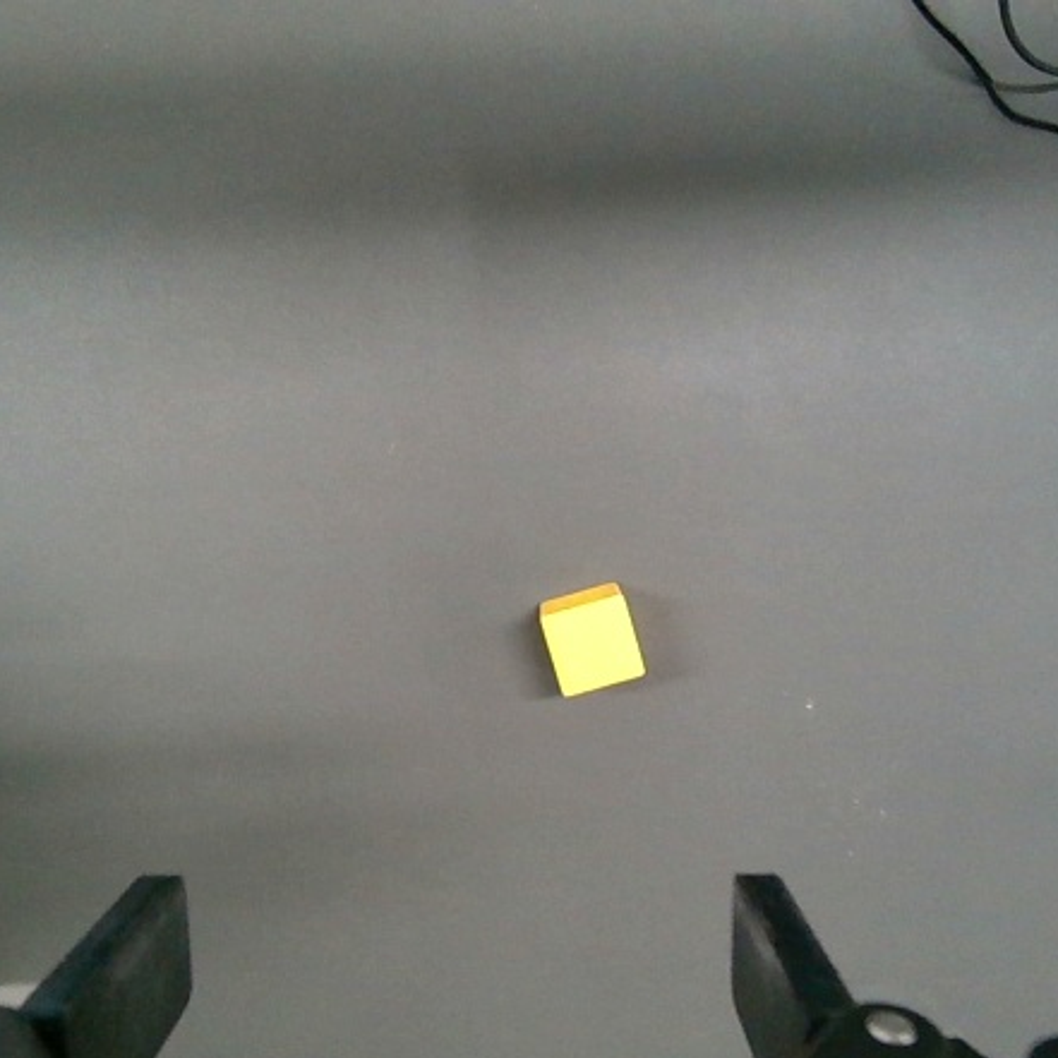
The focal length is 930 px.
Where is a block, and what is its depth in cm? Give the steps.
Location: (593, 641)
Endpoints: (547, 652), (635, 627)
Size in pixels = sqrt((635 - 547)^2 + (652 - 627)^2) = 91 px
True size: about 5.3 cm
Depth = focal length * true size / size in pixels = 930 * 5.3 / 91 = 54.2 cm
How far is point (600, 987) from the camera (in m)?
0.624
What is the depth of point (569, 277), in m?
0.563
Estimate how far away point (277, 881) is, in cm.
61.9
